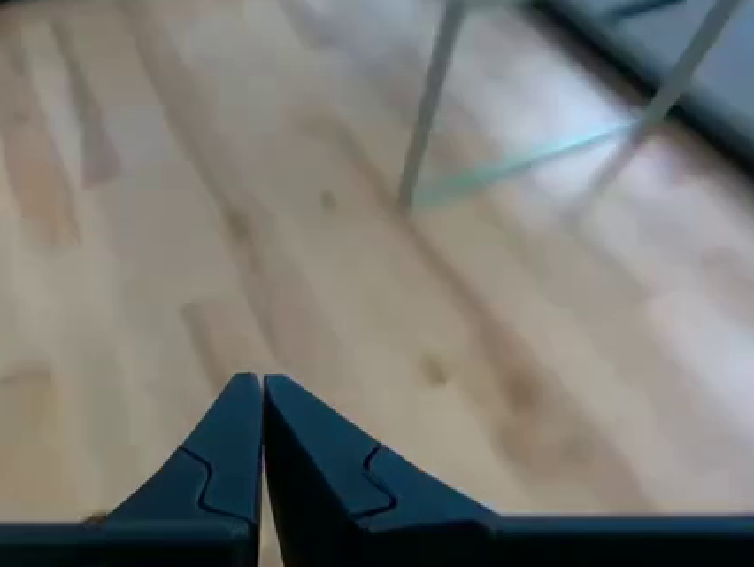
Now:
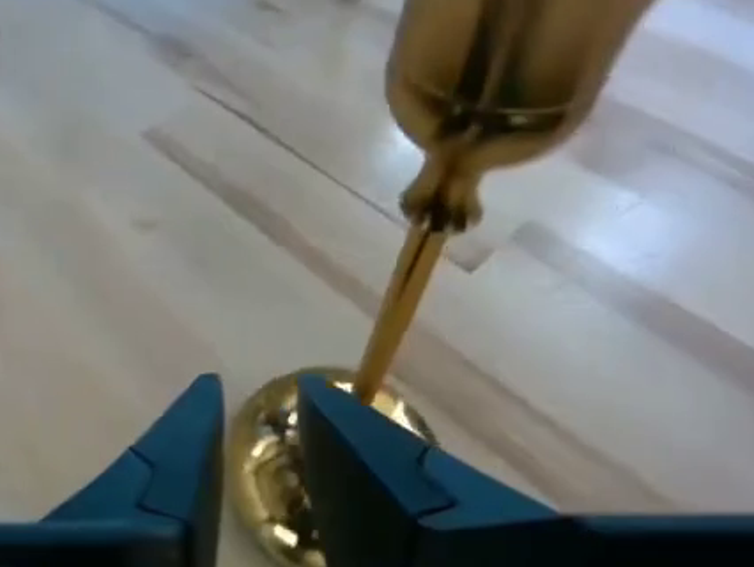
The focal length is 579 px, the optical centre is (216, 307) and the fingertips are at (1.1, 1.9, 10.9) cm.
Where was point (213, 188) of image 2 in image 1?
[209, 374]
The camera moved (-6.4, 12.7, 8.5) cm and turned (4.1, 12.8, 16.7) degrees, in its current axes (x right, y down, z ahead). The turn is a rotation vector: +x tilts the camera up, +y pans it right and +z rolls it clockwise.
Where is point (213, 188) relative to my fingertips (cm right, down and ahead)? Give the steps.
Match in image 1: (209, 374)
Lens distortion: small
Corrected for the turn = (209, 374) rotated by (-4.1, -12.8, -16.7) degrees = (105, 437)
Parallax in y = 437 − 188 = 249 px
Pixels from centre = 437 − 307 = 130 px
Depth = (focal length × move down − pixels from centre × move ahead) ÷ parallax = (579 × 12.7 − 130 × 8.5) ÷ 249 = (7353.3 − 1105) ÷ 249 = 6248.3 ÷ 249 = 25.1 cm
Right of the camera = (x − centre x) × depth ÷ focal length = (213 − 216) × 25.1 ÷ 579 = -0.1 cm
Down from the camera = (y − centre y) × depth ÷ focal length = (188 − 307) × 25.1 ÷ 579 = -5.2 cm
Offset = (right, down, depth) − fingertips = (-0.1, -5.2, 25.1) − (1.1, 1.9, 10.9) = (-1.2, -7.1, 14.2) cm
Would the fingertips close on that exact spot? no
